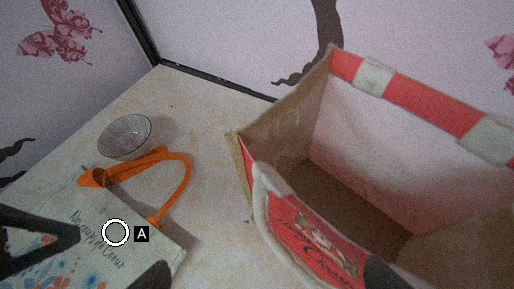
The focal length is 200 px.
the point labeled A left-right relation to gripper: left
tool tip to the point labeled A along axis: 21 cm
